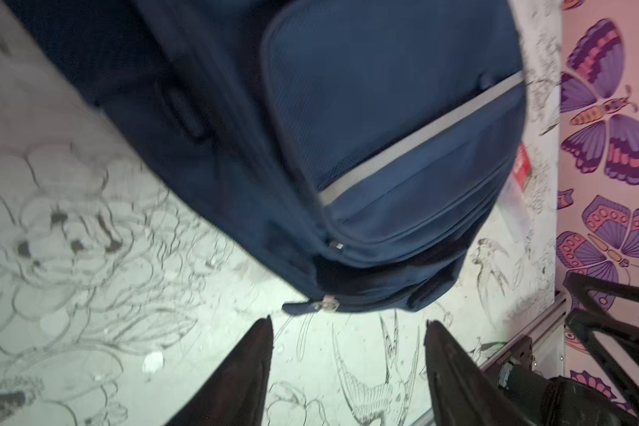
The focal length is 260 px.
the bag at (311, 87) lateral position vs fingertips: Left: 19 millimeters.
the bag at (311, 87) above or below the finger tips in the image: Above.
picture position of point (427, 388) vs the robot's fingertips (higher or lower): Lower.
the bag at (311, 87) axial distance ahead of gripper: 99 millimeters.
